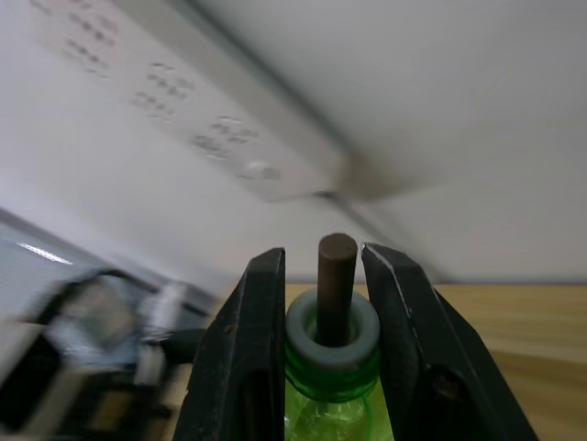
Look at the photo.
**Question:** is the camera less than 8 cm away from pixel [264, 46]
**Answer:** No.

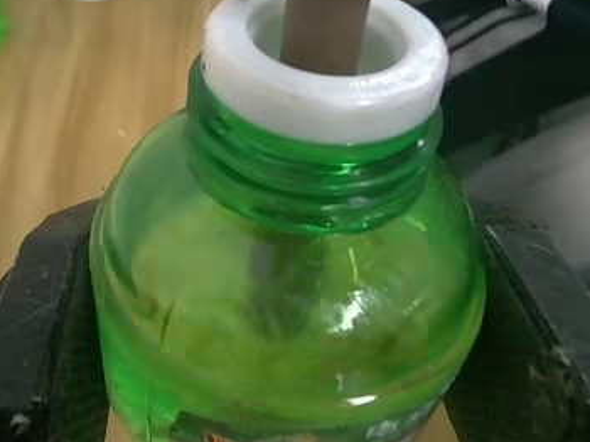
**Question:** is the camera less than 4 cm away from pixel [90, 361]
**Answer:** No.

